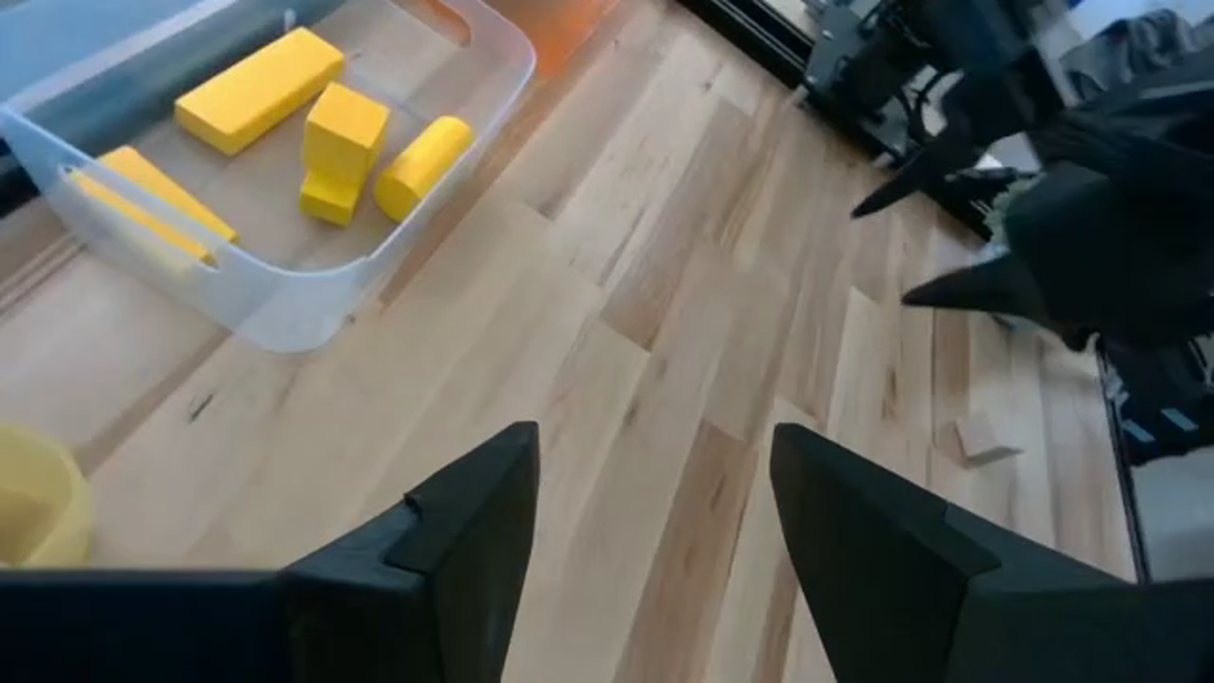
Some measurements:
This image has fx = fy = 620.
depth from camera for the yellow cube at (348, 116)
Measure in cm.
28.5
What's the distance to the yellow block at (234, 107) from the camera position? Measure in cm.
29.5
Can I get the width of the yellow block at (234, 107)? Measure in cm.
3.5
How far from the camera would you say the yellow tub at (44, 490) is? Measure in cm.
17.7
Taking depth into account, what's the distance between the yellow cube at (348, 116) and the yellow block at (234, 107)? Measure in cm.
6.2
